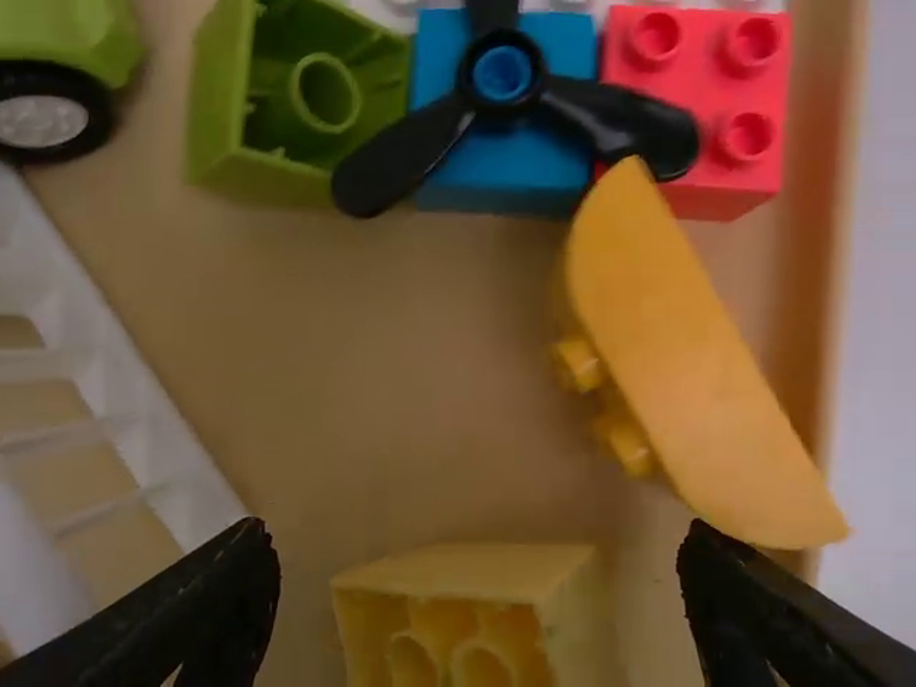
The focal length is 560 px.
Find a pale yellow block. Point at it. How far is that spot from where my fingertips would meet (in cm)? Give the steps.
Where the fingertips would meet: at (473, 551), depth ≈ 9.5 cm
Pale yellow block: at (460, 614), depth ≈ 9.1 cm
Ahead = object depth − fingertip depth = 9.1 − 9.5 = -0.4 cm
Right of the fingertips ≈ -0.2 cm
Down from the fingertips ≈ 0.9 cm
Total distance = √(ahead² + right² + down²) = √((-0.4)² + (-0.2)² + 0.9²) = 1.0 cm
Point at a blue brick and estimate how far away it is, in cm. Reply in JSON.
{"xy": [523, 171], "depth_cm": 9.8}
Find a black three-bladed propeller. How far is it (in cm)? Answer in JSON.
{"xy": [504, 82], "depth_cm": 9.2}
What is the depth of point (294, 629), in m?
0.12
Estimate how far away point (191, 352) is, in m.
0.12
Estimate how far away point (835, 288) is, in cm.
10.3
